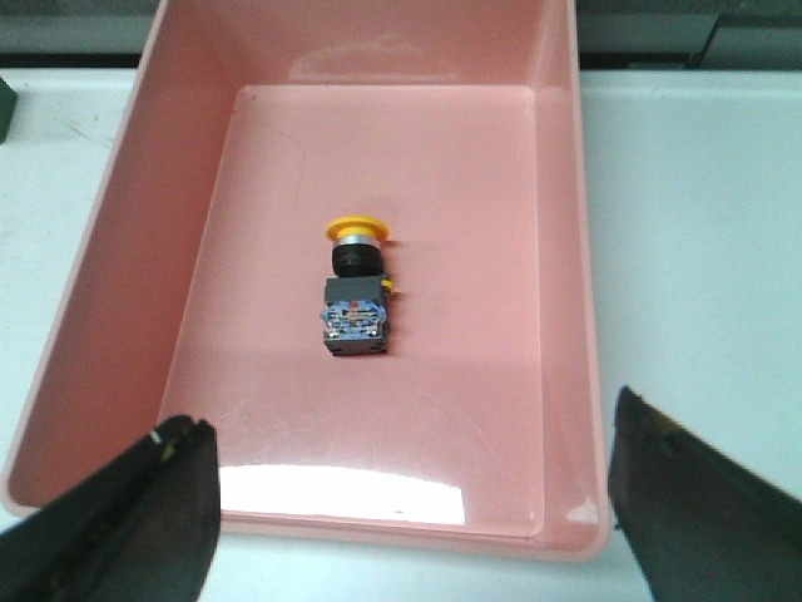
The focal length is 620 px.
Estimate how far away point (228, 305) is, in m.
0.38
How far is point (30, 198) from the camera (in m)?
0.43
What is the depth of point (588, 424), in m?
0.24
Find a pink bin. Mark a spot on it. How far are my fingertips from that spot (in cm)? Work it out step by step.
Where the fingertips would meet: pixel (412, 456), depth ~ 11.7 cm
Pink bin: pixel (285, 116), depth ~ 44.3 cm
Ahead = object depth - fingertip depth = 44.3 - 11.7 = 32.6 cm
Right of the fingertips ~ -8.3 cm
Down from the fingertips ~ -15.4 cm
Distance = sqrt(ahead**2 + right**2 + down**2) = sqrt(32.6**2 + (-8.3)**2 + (-15.4)**2) = 37.0 cm
